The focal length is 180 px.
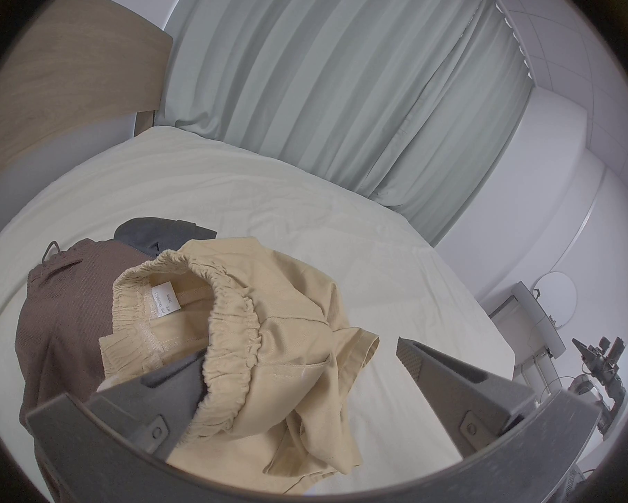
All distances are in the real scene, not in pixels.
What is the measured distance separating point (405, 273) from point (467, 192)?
5.810ft

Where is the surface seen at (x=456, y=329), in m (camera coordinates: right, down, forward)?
(0.472, 0.254, 0.465)

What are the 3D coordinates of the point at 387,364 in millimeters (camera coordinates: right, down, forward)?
(130, 198, 271)

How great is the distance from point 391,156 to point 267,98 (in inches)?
34.95

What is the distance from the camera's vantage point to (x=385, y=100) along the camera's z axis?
2.905 ft

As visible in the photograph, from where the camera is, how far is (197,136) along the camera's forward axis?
70.4 centimetres

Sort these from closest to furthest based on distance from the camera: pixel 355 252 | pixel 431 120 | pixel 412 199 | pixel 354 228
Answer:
1. pixel 355 252
2. pixel 354 228
3. pixel 431 120
4. pixel 412 199

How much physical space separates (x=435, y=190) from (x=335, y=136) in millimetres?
1123

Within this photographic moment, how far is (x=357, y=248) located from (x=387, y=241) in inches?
10.74

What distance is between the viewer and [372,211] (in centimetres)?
108.0

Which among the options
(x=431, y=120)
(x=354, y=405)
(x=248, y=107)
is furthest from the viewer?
(x=431, y=120)

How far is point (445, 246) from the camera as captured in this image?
1857 mm

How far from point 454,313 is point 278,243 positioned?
67.3cm

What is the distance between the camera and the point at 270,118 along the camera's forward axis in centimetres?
83.5

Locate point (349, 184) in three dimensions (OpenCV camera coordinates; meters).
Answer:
(0.271, -0.504, 1.298)

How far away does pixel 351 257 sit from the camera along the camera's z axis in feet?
1.60

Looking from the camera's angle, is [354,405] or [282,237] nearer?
[354,405]

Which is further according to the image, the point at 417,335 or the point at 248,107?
the point at 248,107

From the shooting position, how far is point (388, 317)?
14.42 inches

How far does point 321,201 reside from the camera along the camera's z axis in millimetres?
732

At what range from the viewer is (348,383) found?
0.569ft

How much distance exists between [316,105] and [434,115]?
2.918 ft

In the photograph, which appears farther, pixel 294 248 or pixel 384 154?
pixel 384 154
